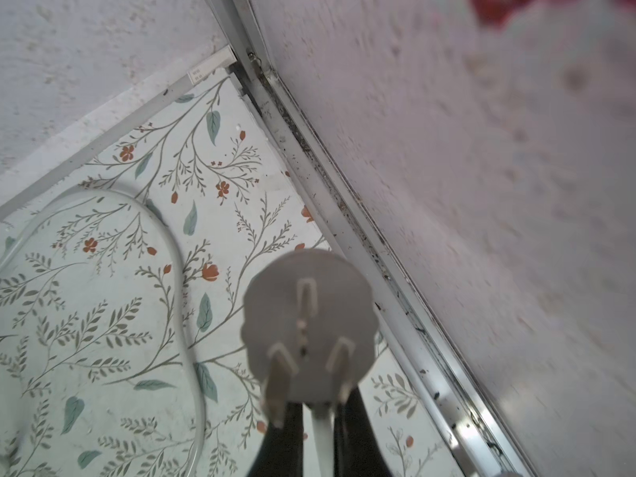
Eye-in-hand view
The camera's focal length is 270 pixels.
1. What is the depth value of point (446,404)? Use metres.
It's roughly 0.261 metres from the lens.
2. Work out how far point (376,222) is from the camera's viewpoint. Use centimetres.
Roughly 27.6 centimetres from the viewpoint.
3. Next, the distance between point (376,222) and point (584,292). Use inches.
That's roughly 7.8 inches.
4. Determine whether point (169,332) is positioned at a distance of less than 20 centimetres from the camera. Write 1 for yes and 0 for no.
0
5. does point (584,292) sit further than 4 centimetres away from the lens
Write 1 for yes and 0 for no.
1
